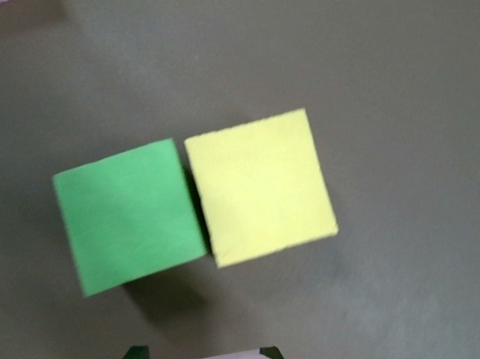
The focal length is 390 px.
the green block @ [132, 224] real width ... 6 centimeters
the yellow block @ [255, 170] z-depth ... 19 centimeters
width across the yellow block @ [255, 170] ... 6 centimeters
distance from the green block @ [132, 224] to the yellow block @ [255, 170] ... 6 centimeters
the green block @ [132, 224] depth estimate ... 18 centimeters
